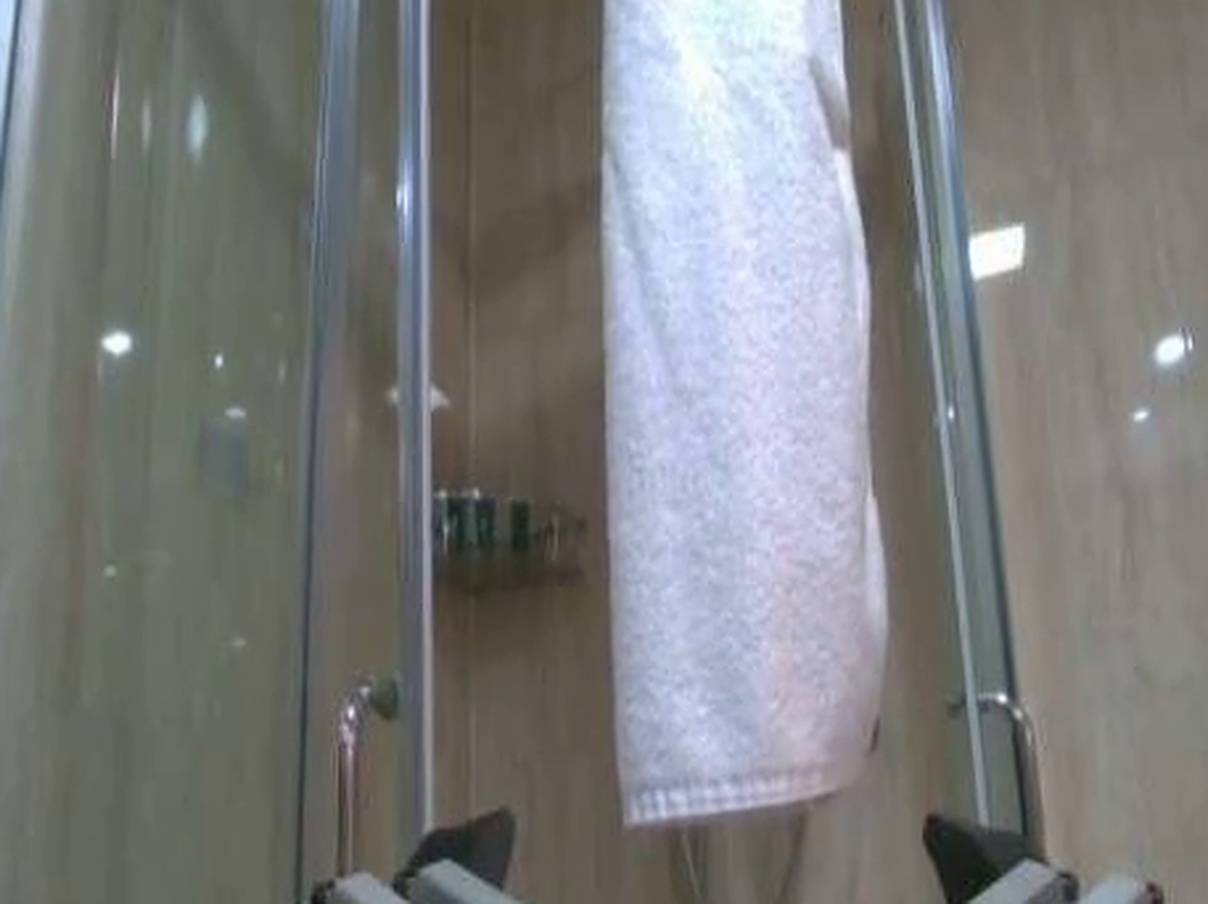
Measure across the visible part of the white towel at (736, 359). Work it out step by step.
Physical size ≈ 16.1 cm
Edge pixels: (610, 365), (868, 354)
Size in the image = √((868 − 610)² + (365 − 354)²) = 258 px
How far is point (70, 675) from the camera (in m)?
0.630
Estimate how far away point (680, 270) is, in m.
0.513
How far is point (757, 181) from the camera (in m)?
0.525
